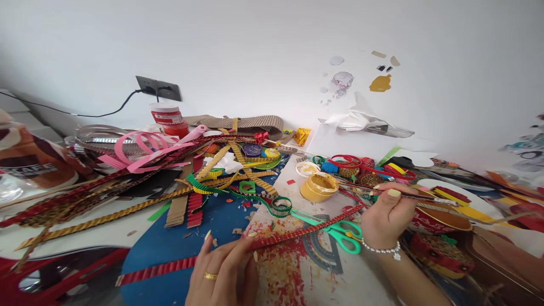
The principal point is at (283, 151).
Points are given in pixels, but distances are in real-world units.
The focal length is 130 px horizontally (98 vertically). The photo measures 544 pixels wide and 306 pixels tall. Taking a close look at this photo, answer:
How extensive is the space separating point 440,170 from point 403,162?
268 mm

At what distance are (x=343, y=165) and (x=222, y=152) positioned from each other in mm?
295

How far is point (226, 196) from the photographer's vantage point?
0.26 metres

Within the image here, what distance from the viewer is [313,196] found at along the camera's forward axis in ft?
0.93

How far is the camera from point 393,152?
486 millimetres

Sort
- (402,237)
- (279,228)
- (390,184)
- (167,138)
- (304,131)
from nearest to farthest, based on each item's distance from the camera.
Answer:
(390,184) → (279,228) → (402,237) → (167,138) → (304,131)

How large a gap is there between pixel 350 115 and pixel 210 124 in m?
0.45

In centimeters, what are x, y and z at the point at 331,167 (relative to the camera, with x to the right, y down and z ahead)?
(12.6, 5.7, 35.2)

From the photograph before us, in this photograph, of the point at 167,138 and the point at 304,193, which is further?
the point at 167,138

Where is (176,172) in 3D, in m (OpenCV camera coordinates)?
(-0.215, 0.058, 0.271)

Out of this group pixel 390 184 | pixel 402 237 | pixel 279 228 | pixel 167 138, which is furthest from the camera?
pixel 167 138

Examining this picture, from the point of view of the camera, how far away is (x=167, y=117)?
338mm

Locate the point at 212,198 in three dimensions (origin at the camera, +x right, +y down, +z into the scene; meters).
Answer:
(-0.135, 0.121, 0.255)

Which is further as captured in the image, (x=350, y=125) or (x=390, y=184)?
(x=350, y=125)

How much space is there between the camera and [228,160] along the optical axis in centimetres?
27.8

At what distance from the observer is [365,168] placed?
1.159 ft

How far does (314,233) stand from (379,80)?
23.99 inches

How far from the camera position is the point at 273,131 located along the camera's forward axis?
0.56 meters

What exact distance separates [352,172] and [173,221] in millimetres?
372

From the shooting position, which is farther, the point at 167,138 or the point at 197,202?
the point at 167,138

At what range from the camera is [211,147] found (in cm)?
33.1

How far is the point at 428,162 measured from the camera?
522mm

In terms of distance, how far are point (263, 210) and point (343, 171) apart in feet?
0.75
